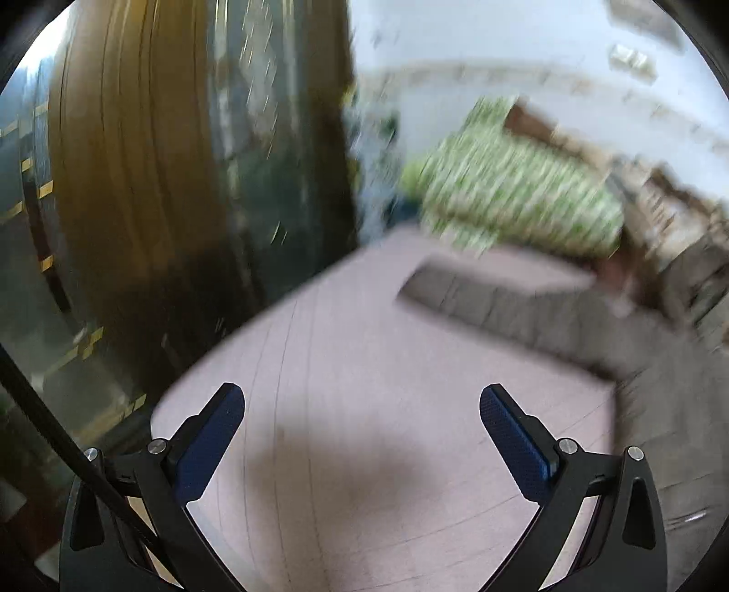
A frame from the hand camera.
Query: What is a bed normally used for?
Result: It is used for sleeping or resting on.
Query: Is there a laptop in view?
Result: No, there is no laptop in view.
Query: Can you tell me whether the point near [137, 182] or pixel [242, 512] is closer to the camera?
Result: Pixel [242, 512]
Query: From the camera's point of view, which is nearer: the point near [515, 196] or the point near [538, 314]?
Result: The point near [538, 314]
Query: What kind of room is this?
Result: A bedroom.
Query: In terms of depth, which comes first from the camera: the pink checked bed cover near [365, 364] or pixel [336, 334]?
Result: The pink checked bed cover near [365, 364]
Query: The point near [538, 314] to the pink checked bed cover near [365, 364], how far?
Result: 0.280 m
